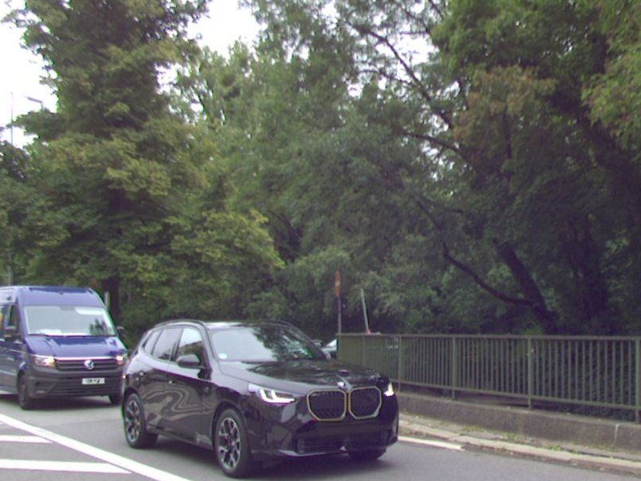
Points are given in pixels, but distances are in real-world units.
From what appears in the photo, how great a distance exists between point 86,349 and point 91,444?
5.78 meters

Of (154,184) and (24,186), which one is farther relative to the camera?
(24,186)

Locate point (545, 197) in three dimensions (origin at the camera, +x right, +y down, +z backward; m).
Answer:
(4.64, -0.88, -16.03)

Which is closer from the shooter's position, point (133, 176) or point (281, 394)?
point (281, 394)

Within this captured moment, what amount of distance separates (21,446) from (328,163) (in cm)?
774

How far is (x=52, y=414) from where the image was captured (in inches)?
625

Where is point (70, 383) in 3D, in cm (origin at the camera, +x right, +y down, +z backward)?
(-492, 278, -1623)

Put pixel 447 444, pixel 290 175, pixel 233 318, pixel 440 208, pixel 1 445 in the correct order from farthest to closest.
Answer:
pixel 233 318
pixel 440 208
pixel 290 175
pixel 1 445
pixel 447 444

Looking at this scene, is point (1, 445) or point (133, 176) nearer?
point (1, 445)

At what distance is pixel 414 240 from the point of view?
66.9ft

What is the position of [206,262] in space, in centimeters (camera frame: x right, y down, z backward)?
(-400, 79, -2908)

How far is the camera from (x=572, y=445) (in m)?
9.25

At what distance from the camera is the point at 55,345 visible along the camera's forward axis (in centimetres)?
1671

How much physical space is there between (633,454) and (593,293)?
13.3 m

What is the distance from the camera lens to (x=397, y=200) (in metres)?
16.8

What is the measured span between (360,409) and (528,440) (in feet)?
9.64

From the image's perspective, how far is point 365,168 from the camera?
15615 mm

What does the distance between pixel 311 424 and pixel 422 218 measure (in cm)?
1202

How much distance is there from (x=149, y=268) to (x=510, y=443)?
69.6 ft

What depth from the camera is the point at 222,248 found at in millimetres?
31387

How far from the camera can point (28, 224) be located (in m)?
29.5

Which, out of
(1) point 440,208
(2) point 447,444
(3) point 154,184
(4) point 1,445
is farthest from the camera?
(3) point 154,184

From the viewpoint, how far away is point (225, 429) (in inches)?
330
